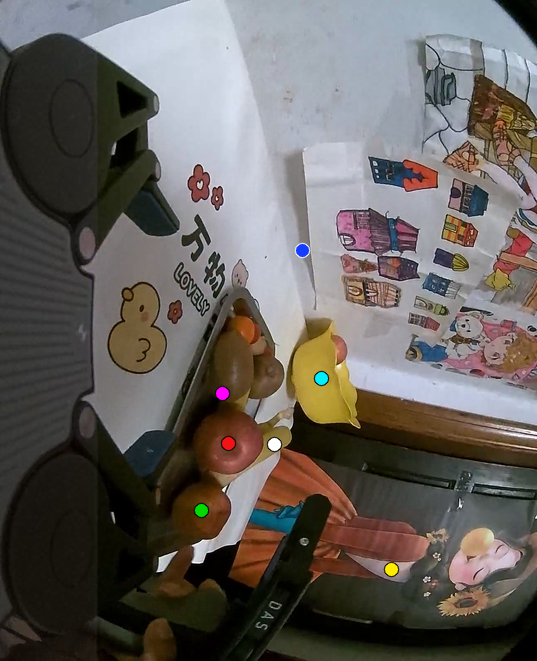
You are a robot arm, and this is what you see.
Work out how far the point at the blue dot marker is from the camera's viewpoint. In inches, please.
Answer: 17.7 inches
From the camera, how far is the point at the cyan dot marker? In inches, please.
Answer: 20.9 inches
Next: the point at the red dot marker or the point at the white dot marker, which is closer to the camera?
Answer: The point at the red dot marker
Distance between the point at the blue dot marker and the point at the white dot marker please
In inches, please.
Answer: 11.1 inches
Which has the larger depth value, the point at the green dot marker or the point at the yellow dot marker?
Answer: The point at the yellow dot marker
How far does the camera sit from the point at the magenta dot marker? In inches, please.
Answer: 11.3 inches
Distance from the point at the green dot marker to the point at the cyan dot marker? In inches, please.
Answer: 13.0 inches
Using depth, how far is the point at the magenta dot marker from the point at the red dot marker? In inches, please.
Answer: 2.0 inches
